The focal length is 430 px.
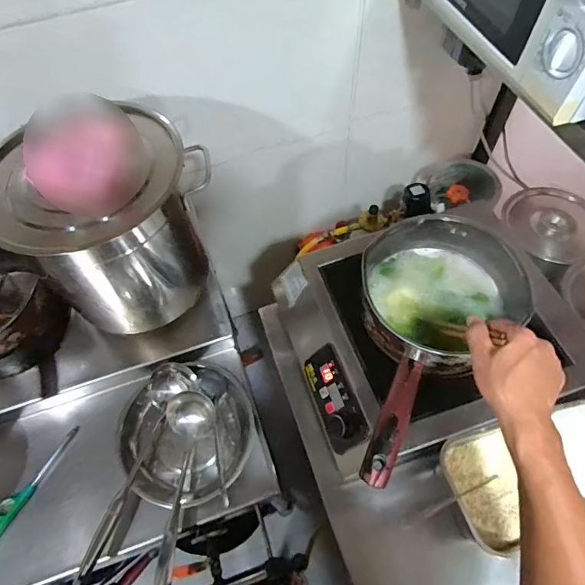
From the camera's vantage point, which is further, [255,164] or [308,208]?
[308,208]

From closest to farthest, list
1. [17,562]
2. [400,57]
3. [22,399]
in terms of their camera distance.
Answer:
[17,562]
[22,399]
[400,57]

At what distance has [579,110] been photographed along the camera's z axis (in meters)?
0.566

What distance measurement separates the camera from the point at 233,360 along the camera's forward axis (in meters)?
0.878

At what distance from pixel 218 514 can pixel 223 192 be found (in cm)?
71.0

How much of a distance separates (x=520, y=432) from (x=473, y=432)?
0.748 ft

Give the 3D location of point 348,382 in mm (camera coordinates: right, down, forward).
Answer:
(84, 136, 673)

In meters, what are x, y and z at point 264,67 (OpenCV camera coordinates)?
(-0.062, -0.490, 0.919)

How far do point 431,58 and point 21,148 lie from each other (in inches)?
33.67

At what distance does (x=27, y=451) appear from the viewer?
0.791 m

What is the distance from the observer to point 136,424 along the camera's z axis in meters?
0.798

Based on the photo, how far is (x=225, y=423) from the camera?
2.657 ft

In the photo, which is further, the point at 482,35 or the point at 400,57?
the point at 400,57

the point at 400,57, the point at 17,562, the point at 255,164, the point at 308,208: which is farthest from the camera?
the point at 308,208

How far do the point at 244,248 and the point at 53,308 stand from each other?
1.962 ft

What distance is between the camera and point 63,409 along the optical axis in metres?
0.819

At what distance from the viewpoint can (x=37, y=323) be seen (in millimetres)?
795

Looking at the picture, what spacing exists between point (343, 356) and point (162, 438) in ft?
1.248

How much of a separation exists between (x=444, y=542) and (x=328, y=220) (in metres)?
0.921

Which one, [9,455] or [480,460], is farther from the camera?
[9,455]

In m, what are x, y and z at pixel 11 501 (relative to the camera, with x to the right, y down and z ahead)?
(-0.498, 0.367, 0.754)

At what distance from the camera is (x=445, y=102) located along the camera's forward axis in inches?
42.91

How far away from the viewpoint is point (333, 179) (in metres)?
1.231
